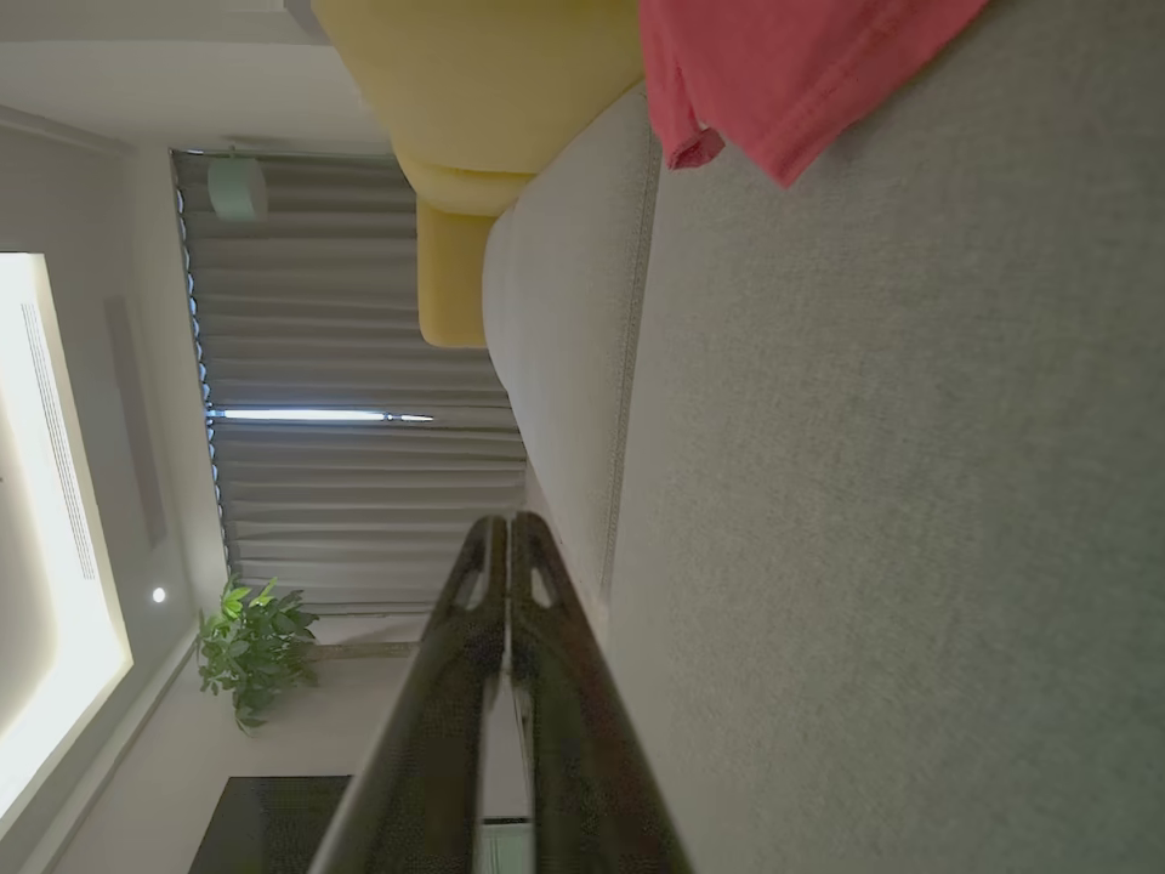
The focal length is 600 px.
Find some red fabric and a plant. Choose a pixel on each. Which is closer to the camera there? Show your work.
Red fabric: at (769, 68), depth: about 15.7 cm
Plant: at (256, 635), depth: about 333.1 cm
Comparison: 15.7 < 333.1
Closer: red fabric
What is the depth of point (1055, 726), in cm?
11.3
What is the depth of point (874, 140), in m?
0.161
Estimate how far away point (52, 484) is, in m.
2.921
